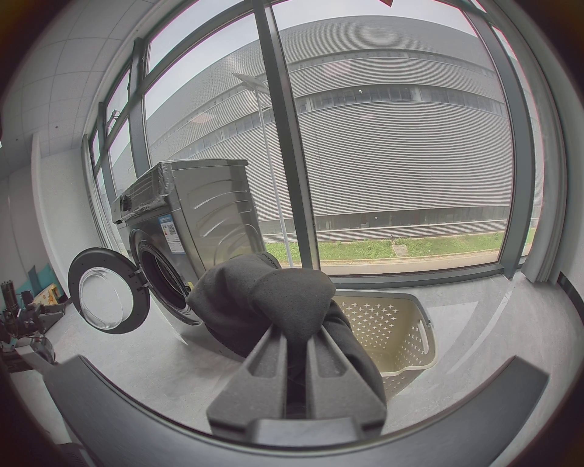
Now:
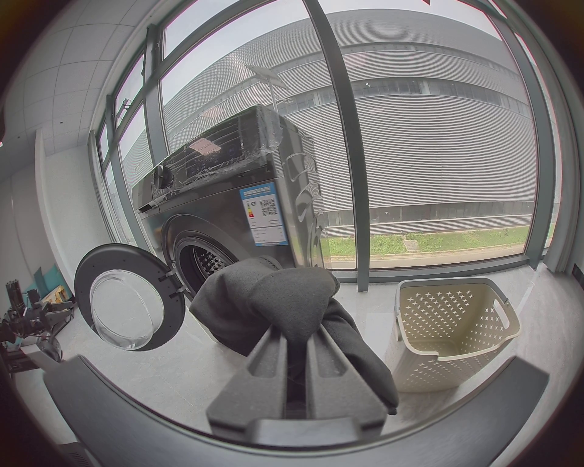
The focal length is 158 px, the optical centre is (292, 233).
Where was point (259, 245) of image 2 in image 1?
[173, 253]
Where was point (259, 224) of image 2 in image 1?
[170, 240]
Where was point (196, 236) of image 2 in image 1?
[147, 244]
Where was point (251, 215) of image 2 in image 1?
[165, 234]
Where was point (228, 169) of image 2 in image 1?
[150, 205]
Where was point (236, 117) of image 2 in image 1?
[151, 171]
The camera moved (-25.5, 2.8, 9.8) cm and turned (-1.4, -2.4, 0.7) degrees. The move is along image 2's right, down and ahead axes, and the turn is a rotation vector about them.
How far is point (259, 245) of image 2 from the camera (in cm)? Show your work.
Match in image 1: (173, 253)
Lens distortion: too large to triangulate
Depth by eye ≈ 30.1 cm
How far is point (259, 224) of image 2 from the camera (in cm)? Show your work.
Match in image 1: (170, 240)
Lens distortion: too large to triangulate
Depth by eye ≈ 28.0 cm
